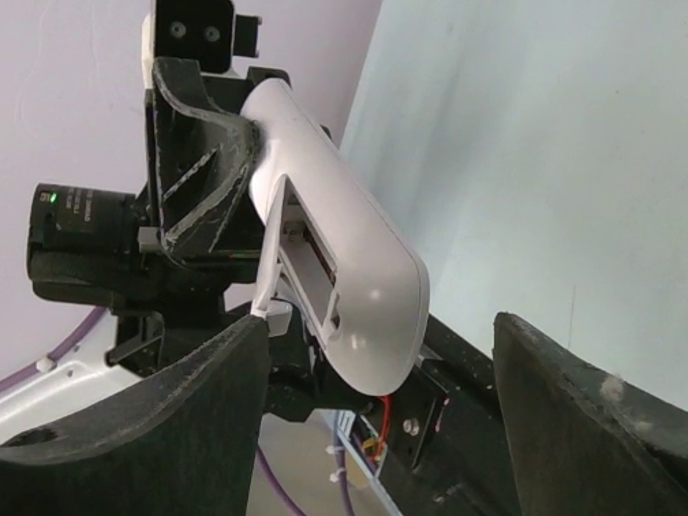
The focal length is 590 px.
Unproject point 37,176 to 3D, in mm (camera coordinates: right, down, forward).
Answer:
(-336, -89, 667)

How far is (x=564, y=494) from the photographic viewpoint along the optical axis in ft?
0.295

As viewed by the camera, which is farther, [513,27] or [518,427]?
[513,27]

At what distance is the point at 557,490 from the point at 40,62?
0.693 m

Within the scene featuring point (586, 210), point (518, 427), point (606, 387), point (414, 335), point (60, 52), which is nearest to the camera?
point (606, 387)

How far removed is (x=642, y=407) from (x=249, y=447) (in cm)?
7.8

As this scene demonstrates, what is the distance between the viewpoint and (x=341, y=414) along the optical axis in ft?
1.919

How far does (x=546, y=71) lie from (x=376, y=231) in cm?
31.2

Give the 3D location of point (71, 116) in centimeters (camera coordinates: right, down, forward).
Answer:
(-29.7, -15.5, 66.2)

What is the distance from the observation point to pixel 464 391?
427 millimetres

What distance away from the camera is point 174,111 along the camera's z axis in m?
0.272

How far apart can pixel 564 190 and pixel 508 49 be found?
0.144 meters

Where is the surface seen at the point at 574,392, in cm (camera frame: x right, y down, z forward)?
(3.6, 2.1, 9.0)

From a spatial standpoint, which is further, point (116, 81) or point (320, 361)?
point (116, 81)

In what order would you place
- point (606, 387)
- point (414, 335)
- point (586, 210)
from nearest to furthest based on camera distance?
point (606, 387), point (414, 335), point (586, 210)

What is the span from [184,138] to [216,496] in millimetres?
207

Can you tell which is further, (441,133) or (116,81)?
(116,81)

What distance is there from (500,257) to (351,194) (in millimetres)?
272

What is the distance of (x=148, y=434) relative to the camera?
7.6 centimetres

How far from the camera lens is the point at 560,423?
0.092m

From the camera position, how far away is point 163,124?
0.921 ft

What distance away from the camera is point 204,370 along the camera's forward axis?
104 millimetres

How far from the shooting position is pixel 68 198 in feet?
1.096
